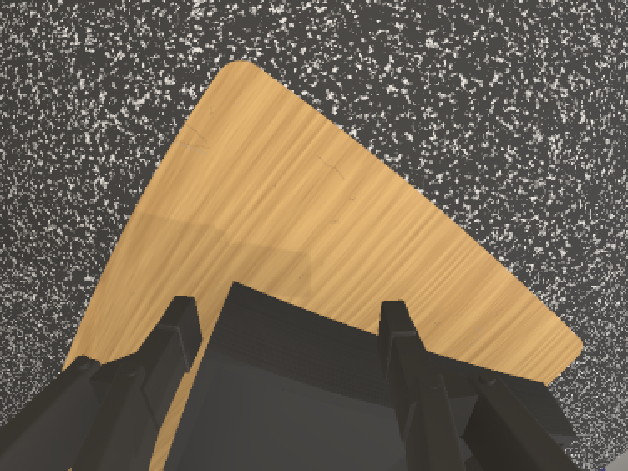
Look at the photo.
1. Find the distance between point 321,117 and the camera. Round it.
~12 centimeters
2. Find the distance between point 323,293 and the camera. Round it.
~15 centimeters
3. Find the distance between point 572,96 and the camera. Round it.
~11 centimeters
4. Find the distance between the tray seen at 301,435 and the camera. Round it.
~18 centimeters
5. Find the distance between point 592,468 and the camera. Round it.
~22 centimeters
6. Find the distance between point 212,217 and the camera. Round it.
~14 centimeters
